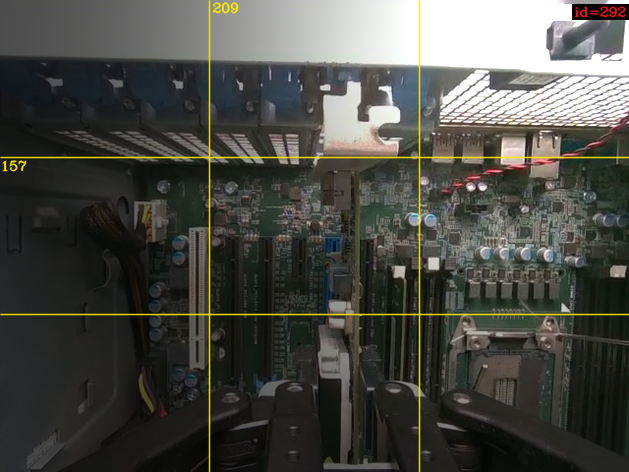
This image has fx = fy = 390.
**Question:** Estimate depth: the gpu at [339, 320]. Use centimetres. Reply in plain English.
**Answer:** The gpu at [339, 320] appears at a camera distance of 14.2 centimetres.

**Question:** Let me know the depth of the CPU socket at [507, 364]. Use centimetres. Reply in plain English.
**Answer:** The z-distance from the camera to the CPU socket at [507, 364] is 24.9 centimetres.

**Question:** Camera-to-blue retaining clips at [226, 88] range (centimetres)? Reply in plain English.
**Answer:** Along the camera's viewing axis, the blue retaining clips at [226, 88] is 12.0 centimetres out.

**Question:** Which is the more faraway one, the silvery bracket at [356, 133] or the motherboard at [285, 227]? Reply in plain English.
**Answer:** Given the silvery bracket at [356, 133] and the motherboard at [285, 227], the farther one from the lens is the motherboard.

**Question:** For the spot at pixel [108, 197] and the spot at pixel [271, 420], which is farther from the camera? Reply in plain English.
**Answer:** Given the spot at pixel [108, 197] and the spot at pixel [271, 420], the farther one from the lens is the spot at pixel [108, 197].

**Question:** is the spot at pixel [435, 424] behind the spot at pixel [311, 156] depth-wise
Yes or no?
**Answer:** No

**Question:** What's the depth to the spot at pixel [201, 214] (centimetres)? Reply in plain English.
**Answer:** The distance from the camera to the spot at pixel [201, 214] is 24.1 centimetres.

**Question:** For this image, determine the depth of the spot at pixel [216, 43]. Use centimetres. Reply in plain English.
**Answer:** The spot at pixel [216, 43] is at a depth of 9.1 centimetres.

